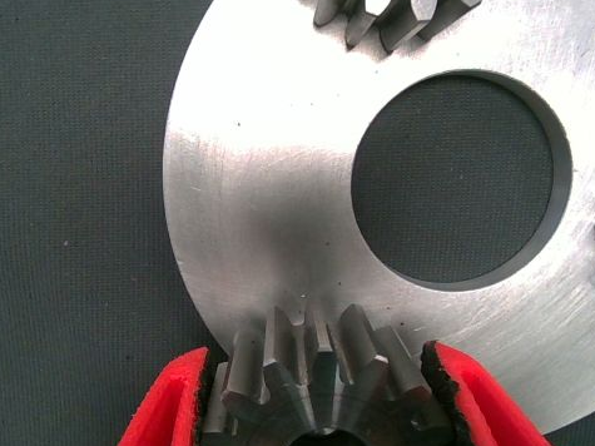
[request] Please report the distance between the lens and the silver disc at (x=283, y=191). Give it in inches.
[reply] 4.4
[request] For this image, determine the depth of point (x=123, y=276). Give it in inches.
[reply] 4.6
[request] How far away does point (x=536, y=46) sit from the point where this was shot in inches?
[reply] 4.3
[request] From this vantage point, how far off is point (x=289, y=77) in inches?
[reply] 4.2
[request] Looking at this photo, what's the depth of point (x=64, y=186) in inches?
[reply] 4.5
